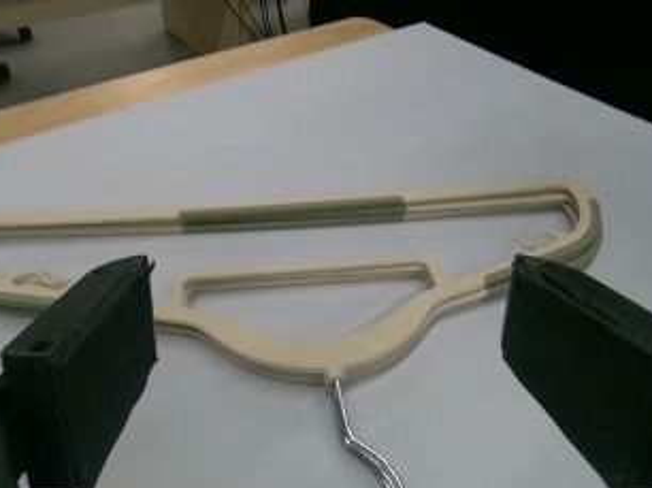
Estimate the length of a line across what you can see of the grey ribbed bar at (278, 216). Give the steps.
Real size ≈ 15.2 cm
Opposite edges: (182, 223), (405, 208)
Size in the image = sqrt((405 - 182)^2 + (223 - 208)^2) = 224 px
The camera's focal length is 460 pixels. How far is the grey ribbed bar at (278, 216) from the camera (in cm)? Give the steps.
Depth = focal length * real size / size in the image = 460 * 15.2 / 224 = 31.2 cm
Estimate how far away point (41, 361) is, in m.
0.06
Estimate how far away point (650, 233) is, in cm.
32.1
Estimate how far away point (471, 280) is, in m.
0.28
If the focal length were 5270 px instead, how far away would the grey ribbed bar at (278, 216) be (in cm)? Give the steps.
Depth = focal length * real size / size in the image = 5270 * 15.2 / 224 = 357.6 cm
